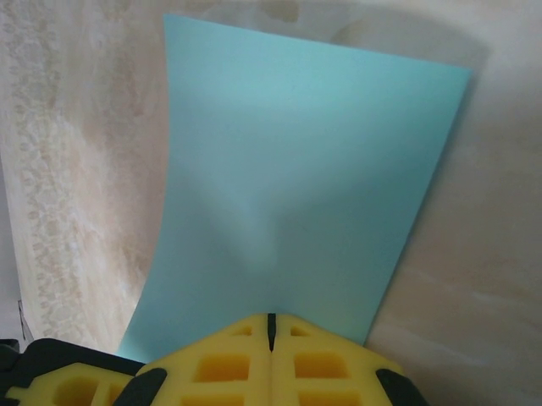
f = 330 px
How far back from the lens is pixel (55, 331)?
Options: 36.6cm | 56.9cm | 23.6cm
36.6cm
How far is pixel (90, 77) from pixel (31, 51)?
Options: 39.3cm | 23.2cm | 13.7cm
13.7cm
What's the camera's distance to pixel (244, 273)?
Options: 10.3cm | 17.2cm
10.3cm
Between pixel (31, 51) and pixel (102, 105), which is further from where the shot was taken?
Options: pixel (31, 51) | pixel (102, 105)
pixel (31, 51)
